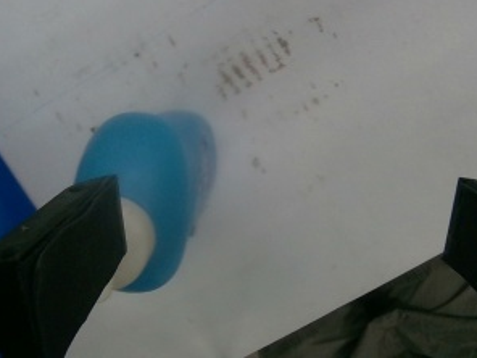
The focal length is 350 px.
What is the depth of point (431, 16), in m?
0.297
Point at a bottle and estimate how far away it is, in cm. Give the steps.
Pixel: (147, 149)
Edge pixels: (145, 113), (145, 291)
Apparent size = 291 − 113 = 178 px
Physical size ≈ 7.9 cm
Distance from the camera = focal length × physical size / apparent size = 350 × 7.9 / 178 = 15.5 cm
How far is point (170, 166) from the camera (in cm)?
15.5
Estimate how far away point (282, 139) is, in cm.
30.9
